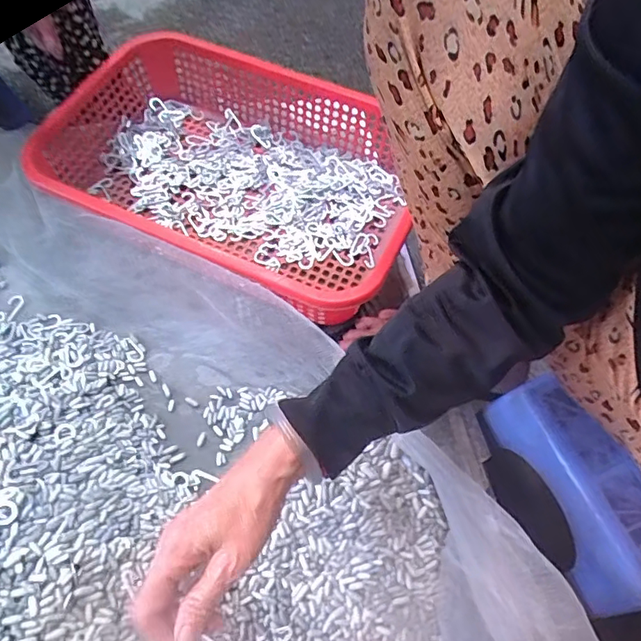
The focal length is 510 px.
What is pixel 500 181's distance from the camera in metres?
0.34

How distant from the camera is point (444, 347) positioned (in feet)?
1.12

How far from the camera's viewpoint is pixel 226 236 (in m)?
0.67

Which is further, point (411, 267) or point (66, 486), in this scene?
point (411, 267)

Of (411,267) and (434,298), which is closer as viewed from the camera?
(434,298)

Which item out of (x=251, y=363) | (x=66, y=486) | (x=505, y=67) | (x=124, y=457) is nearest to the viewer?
(x=505, y=67)

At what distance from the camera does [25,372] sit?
1.821 feet

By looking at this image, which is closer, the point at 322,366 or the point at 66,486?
the point at 66,486

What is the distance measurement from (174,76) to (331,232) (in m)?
0.34

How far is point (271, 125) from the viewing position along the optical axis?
0.75 m

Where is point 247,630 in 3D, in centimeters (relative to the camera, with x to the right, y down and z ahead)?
(-6.5, 27.8, 46.2)

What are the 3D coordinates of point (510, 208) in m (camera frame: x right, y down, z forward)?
(0.116, -0.068, 0.314)

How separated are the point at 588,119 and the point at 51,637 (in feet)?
1.65

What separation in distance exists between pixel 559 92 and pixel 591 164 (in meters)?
0.04

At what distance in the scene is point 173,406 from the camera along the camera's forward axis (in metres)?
0.57

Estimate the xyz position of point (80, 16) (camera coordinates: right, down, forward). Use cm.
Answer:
(-28.3, -35.9, 60.8)

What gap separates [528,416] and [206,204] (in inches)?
18.96

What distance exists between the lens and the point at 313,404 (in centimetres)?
35.0

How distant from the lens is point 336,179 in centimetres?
70.8

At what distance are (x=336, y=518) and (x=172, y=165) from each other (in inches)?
20.49

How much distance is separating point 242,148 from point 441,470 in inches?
20.60

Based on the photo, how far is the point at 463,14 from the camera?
0.30 metres

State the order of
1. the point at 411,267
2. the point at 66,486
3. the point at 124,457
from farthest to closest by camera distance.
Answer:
the point at 411,267, the point at 124,457, the point at 66,486
